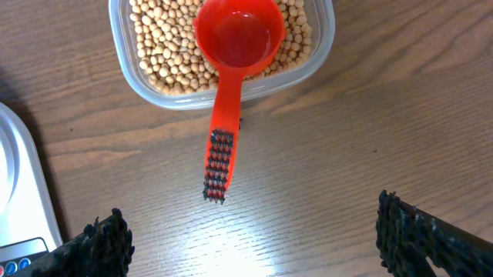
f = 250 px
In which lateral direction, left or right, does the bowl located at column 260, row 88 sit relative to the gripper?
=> right
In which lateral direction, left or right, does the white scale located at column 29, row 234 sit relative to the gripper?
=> left
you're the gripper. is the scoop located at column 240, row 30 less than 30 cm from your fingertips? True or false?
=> true
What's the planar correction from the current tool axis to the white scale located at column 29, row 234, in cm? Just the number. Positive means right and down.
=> (-21, 11)
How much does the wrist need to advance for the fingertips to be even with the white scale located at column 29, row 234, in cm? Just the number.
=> 11
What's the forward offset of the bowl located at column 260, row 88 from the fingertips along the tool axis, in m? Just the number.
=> 0.11
